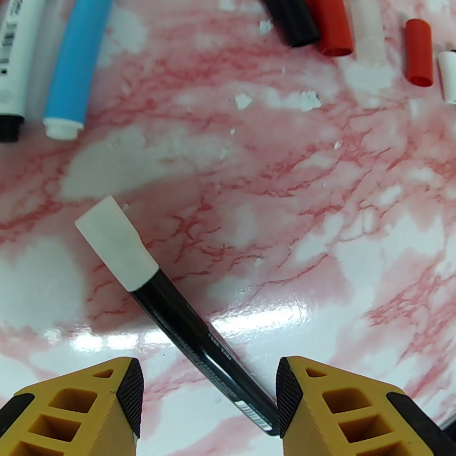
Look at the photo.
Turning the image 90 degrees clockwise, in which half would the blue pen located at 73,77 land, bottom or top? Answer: Top
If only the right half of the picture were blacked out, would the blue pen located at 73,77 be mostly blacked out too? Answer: No
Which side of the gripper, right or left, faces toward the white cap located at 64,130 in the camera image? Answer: Left
